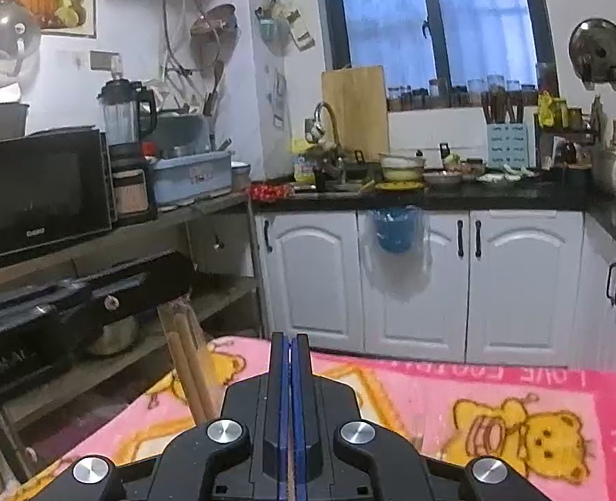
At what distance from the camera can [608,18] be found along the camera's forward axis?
1325 mm

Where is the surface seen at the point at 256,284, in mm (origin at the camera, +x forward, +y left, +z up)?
(1704, 207, -137)

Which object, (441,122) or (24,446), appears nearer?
(24,446)

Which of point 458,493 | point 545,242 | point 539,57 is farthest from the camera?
point 539,57

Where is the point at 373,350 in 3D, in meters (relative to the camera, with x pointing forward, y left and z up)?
(1.665, -0.264, -0.403)

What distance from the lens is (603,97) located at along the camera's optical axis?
1.443 m

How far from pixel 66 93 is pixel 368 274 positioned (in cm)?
128.9

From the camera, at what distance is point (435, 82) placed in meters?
1.860

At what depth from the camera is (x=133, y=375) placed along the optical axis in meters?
1.230

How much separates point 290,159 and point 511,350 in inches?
54.26

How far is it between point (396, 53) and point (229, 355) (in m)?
1.764

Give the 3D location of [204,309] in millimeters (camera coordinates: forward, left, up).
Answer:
(1432, 356, -204)

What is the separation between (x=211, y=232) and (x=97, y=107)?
71.1 centimetres

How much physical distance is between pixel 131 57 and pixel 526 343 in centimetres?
188.4

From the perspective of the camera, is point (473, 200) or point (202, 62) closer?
point (473, 200)

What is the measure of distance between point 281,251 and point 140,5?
1217 millimetres

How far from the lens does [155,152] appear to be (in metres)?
1.360

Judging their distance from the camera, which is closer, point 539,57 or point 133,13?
point 133,13

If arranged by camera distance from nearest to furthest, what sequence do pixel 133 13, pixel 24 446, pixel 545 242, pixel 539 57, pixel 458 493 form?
pixel 458 493 < pixel 24 446 < pixel 545 242 < pixel 133 13 < pixel 539 57

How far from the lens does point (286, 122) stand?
6.853 ft

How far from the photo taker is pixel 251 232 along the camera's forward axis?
1687mm

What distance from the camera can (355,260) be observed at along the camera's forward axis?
1.575m

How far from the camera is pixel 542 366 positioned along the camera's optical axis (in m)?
1.369
